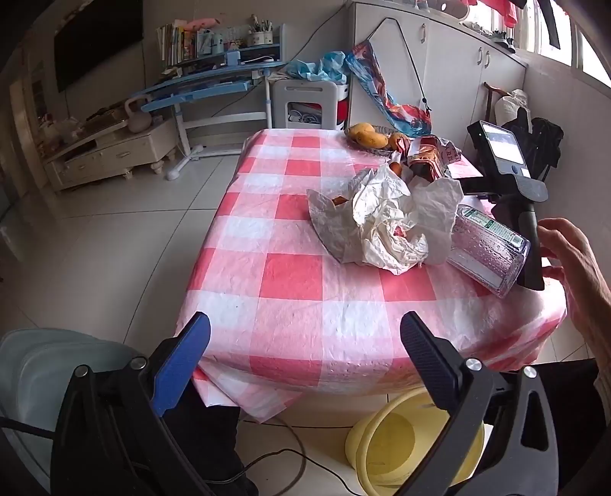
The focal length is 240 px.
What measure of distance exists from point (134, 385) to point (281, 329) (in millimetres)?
136

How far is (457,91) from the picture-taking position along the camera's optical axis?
36.27 inches

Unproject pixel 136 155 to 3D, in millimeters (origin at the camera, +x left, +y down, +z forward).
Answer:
(1059, -593, 1130)

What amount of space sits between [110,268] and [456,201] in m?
1.131

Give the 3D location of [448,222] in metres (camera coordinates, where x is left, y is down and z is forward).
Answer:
(-0.146, -0.026, 0.204)

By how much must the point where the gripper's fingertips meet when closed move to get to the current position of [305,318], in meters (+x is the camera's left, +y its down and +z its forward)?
(-0.002, 0.023, 0.059)

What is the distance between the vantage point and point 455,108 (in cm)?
100.2

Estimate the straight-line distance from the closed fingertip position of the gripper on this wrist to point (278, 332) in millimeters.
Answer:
63

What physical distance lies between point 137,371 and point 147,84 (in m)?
1.905

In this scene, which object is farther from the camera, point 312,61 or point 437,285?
point 312,61

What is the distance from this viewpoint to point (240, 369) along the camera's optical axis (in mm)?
178

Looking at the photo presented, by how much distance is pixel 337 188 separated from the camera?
329 millimetres

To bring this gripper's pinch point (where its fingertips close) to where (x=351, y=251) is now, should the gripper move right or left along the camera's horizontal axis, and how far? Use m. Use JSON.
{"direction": "right", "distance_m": 0.046}

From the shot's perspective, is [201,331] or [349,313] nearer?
[201,331]

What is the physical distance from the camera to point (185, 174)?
1239mm

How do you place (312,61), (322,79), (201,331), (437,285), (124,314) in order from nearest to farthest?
(201,331), (437,285), (124,314), (322,79), (312,61)

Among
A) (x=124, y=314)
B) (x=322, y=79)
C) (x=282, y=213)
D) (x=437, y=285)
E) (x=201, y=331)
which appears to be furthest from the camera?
(x=322, y=79)

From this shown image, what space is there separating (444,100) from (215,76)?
125.2 cm

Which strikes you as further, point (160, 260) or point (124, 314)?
point (160, 260)

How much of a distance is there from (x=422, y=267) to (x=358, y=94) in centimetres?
117.9

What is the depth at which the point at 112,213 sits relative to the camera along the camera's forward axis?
1.019 meters

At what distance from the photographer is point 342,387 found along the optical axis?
0.194 metres

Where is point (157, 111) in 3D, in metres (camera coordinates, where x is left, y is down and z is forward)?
(0.998, -0.937, 1.172)

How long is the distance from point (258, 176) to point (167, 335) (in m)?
0.552

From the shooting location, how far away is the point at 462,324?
17.7 cm

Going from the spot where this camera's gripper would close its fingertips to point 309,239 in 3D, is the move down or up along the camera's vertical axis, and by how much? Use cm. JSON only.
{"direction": "up", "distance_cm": 4.4}

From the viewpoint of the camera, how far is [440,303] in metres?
0.196
